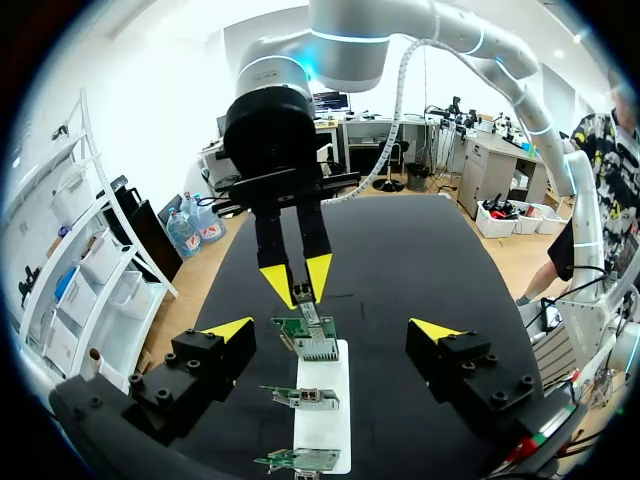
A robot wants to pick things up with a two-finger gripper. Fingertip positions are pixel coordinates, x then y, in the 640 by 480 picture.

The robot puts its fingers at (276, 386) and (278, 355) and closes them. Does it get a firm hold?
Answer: No

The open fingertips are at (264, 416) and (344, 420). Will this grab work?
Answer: No

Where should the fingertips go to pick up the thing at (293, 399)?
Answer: [[303, 383], [303, 410]]

